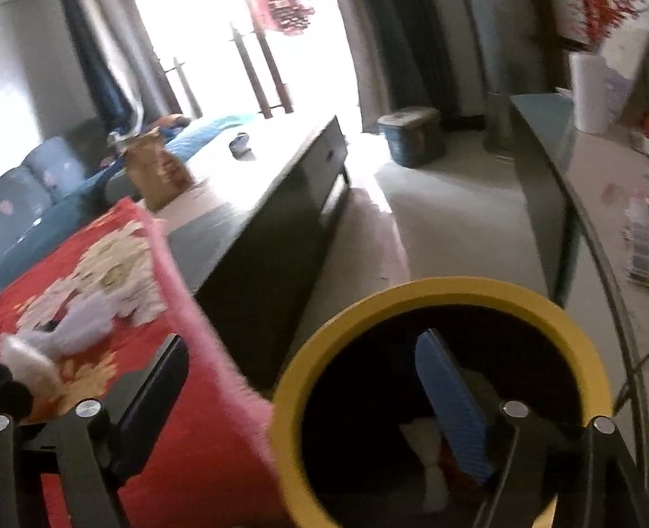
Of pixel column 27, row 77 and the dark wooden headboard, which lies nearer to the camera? not found
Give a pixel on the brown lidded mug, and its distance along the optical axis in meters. not in frame
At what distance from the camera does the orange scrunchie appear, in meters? not visible
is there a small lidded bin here yes
